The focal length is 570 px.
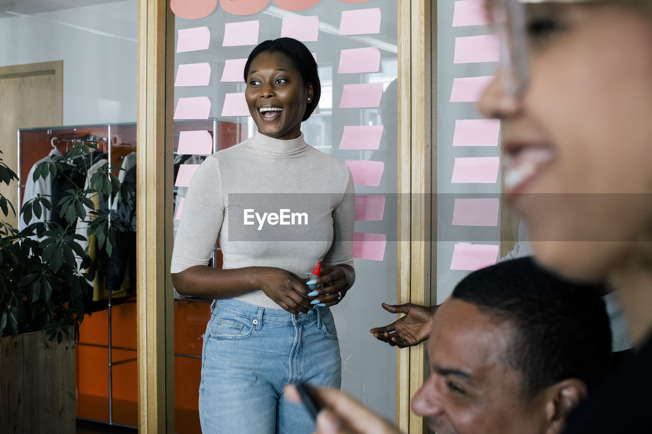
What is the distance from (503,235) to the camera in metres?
2.04

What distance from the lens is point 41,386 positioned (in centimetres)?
273

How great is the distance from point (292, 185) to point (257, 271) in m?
0.31

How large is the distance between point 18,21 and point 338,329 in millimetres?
2581

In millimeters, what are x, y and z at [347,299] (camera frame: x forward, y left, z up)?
(2199, -81, -317)

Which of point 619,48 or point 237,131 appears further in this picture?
point 237,131

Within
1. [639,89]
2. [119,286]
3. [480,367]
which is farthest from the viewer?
[119,286]

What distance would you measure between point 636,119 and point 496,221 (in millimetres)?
1861

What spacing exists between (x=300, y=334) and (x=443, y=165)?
0.90 m

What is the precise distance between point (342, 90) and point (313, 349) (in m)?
1.04

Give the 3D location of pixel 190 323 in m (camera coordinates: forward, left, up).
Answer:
(2.54, 0.60, -0.48)

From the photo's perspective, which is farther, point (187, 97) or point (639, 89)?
point (187, 97)

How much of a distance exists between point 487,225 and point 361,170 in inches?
19.9

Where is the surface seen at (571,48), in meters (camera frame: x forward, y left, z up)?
(0.26, -0.11, 0.08)

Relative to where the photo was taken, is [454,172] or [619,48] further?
[454,172]

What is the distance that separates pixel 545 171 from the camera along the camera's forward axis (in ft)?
0.89

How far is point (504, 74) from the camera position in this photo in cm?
29

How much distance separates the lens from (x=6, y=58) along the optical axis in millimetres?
3371

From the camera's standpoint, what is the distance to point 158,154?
2412mm

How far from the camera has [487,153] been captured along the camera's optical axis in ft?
6.75

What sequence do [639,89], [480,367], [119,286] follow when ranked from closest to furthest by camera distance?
1. [639,89]
2. [480,367]
3. [119,286]

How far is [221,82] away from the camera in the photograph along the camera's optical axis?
2.37 metres

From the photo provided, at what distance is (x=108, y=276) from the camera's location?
311 cm
